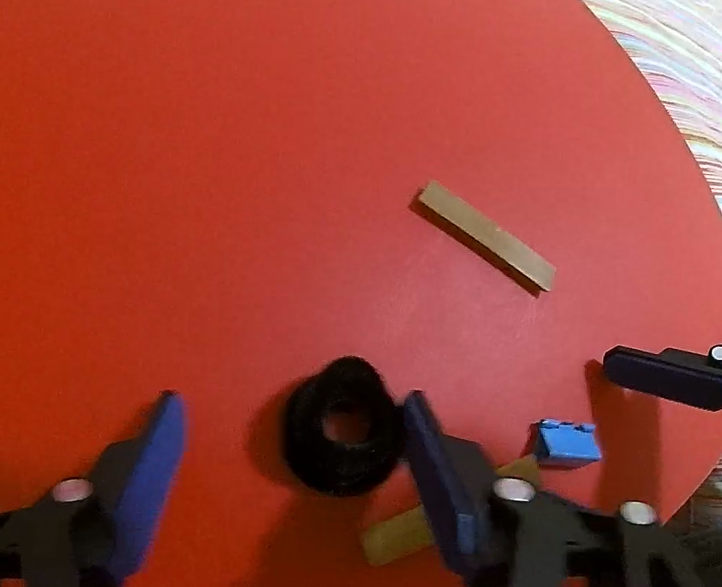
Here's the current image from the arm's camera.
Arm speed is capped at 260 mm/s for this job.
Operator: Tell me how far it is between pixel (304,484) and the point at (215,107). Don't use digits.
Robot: fourteen centimetres
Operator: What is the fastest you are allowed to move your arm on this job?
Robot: I may move my arm at up to 260 mm/s.
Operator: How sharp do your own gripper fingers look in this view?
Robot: Blurry and out of focus
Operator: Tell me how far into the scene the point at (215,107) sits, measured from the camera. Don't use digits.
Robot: fifteen centimetres
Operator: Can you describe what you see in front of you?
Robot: I see a round red surface holding a dark ring-shaped object between my gripper fingers, two tan strips and a small blue toy brick, with another dark gripper-like part at the right edge.
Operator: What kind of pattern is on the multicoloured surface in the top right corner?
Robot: Stripes
